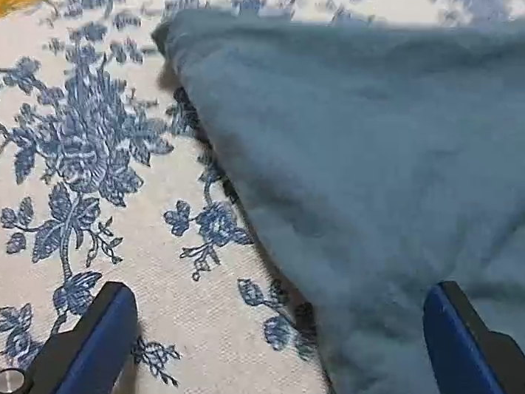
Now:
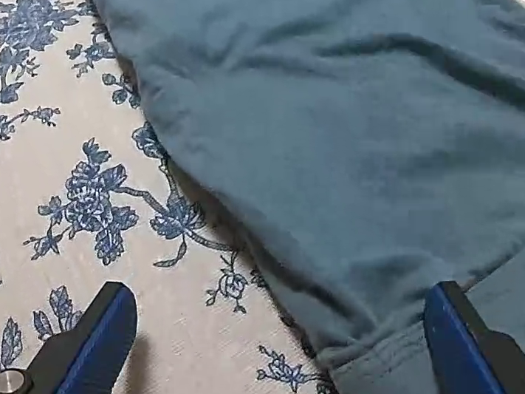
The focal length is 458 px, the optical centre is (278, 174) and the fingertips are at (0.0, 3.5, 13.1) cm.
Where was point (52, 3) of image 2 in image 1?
[124, 100]
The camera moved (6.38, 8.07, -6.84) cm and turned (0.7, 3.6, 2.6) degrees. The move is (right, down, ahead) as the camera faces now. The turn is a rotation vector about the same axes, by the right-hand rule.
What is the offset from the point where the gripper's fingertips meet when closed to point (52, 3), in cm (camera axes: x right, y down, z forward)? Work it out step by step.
Same point in image 1: (124, 100)
Lens distortion: too large to triangulate
Depth by eye ≈ 24.6 cm
Right of the camera ≈ -14.1 cm
Down from the camera ≈ -10.7 cm
From the fingertips = (right, down, depth) − fingertips = (-14.1, -10.7, 24.6) − (0.0, 3.5, 13.1) = (-14.1, -14.2, 11.5) cm
Between the fingers? no
